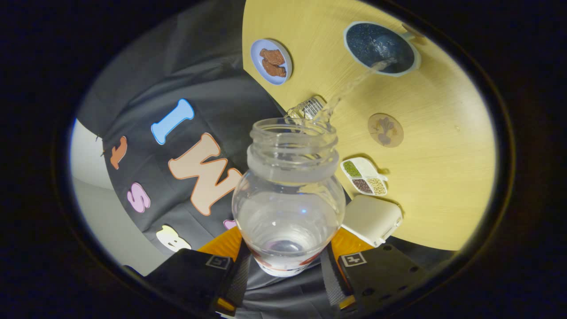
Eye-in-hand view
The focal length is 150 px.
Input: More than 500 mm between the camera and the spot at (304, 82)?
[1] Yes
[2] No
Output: 2
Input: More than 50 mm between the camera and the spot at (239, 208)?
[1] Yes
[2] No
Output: 1
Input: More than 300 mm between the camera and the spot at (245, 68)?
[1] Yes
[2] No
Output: 1
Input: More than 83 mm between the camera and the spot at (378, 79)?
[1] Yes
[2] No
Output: 1
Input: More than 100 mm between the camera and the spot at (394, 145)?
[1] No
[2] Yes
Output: 2
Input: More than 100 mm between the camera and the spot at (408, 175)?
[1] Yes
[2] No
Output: 1
